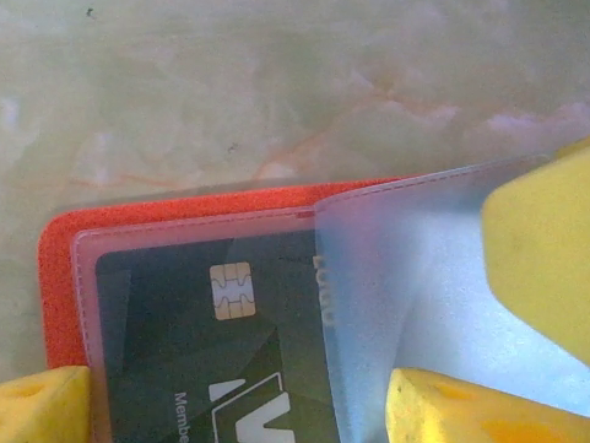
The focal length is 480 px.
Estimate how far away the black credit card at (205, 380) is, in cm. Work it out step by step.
True span: about 4.5 cm
Endpoints: (109, 391), (327, 368)
Span in the image = sqrt((327 - 109)^2 + (391 - 368)^2) = 219 px
Distance = focal length * true span / span in the image = 480 * 4.5 / 219 = 9.9 cm
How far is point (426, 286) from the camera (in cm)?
10.7
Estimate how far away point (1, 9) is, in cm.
10.3
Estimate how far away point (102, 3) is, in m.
0.11
